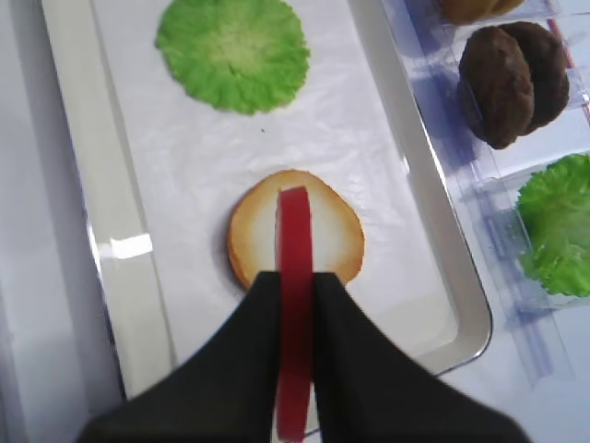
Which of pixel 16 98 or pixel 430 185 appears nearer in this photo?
pixel 16 98

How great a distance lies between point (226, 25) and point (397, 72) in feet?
0.458

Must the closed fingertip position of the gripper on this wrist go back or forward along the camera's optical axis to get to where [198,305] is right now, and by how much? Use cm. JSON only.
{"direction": "forward", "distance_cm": 17.1}

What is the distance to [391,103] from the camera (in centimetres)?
37.1

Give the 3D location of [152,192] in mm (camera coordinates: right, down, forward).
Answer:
(-95, -5, 300)

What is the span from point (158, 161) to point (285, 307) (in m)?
0.221

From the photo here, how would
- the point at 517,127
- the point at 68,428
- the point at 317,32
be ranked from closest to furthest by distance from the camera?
1. the point at 68,428
2. the point at 517,127
3. the point at 317,32

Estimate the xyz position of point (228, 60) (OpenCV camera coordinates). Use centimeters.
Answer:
(-5.1, -10.5, 33.9)

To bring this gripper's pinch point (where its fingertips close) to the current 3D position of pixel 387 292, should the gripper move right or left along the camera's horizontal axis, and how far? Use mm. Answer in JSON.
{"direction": "right", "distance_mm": 67}

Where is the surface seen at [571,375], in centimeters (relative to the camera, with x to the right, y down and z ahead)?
(22.8, 14.5, 37.7)

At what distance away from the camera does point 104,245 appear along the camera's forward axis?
0.280m

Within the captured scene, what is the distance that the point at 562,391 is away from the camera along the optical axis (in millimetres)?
371

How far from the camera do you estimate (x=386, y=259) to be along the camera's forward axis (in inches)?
13.50

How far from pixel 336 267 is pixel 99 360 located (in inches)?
6.18

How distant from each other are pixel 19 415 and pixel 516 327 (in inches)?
13.90

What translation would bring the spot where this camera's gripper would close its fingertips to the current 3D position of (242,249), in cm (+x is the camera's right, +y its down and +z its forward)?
(-3.6, 0.4, 17.2)

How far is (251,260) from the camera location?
0.293 meters

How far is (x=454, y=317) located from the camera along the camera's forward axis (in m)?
0.352

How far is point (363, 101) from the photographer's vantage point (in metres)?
0.368

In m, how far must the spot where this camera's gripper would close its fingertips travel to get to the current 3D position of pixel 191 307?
0.187

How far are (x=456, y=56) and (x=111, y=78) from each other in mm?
295

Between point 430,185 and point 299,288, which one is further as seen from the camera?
point 430,185

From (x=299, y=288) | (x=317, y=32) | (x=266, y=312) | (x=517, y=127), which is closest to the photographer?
(x=266, y=312)

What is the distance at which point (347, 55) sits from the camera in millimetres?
374

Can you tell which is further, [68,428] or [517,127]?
[517,127]

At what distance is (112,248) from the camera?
0.924 feet

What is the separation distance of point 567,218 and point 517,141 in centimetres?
9.5
